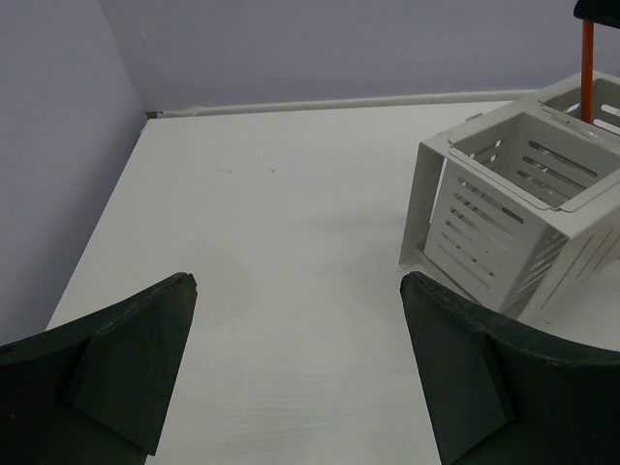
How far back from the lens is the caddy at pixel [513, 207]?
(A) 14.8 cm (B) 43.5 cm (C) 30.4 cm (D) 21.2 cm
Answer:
D
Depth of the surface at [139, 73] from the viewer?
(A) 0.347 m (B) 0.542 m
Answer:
B
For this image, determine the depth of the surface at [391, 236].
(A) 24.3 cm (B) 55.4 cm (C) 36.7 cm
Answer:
C
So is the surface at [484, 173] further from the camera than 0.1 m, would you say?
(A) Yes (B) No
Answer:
A
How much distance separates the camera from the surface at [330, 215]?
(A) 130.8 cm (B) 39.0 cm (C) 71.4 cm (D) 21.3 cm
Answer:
B
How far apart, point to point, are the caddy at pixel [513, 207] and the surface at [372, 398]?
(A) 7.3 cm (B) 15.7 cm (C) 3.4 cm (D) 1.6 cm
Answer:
B
